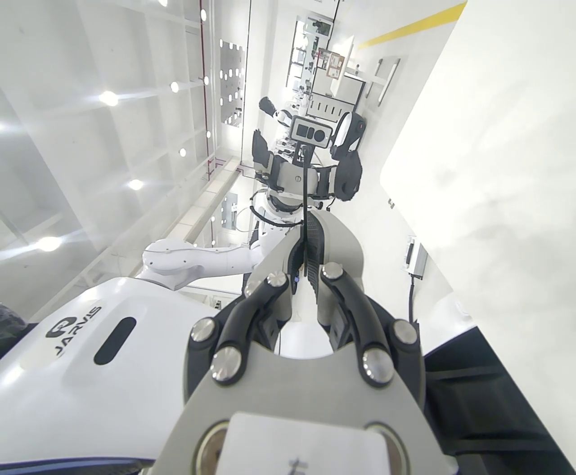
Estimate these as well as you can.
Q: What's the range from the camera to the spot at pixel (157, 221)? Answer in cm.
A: 564.4
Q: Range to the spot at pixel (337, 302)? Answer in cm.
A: 8.3
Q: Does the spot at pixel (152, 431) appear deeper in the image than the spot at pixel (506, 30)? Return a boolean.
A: False
